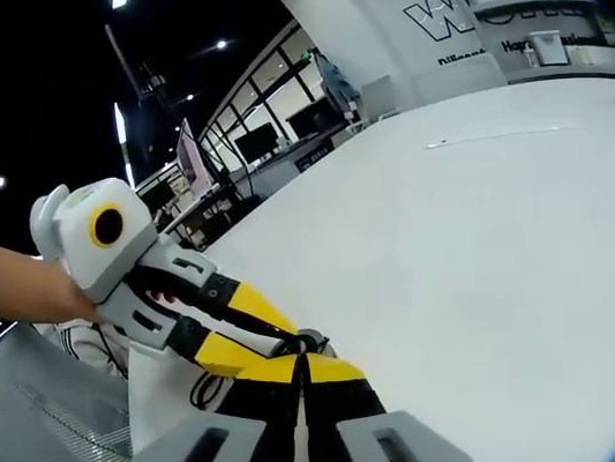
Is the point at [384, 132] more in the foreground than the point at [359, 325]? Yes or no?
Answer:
No
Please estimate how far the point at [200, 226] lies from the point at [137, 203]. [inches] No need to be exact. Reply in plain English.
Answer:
Somewhere around 122 inches.
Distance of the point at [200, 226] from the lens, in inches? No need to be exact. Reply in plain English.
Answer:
The camera is 117 inches from the point at [200, 226].
